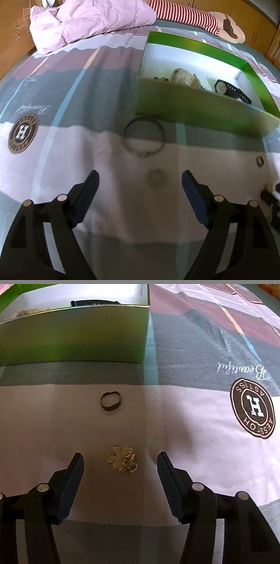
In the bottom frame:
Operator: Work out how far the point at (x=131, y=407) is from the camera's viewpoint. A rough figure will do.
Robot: 15 cm
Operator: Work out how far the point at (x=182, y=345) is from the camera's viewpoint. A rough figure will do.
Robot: 20 cm
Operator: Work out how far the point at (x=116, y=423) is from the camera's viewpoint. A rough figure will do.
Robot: 15 cm
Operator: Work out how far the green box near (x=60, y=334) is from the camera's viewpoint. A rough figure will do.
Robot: 13 cm
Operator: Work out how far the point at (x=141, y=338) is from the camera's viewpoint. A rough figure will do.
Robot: 14 cm
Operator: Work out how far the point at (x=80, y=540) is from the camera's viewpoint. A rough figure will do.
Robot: 10 cm
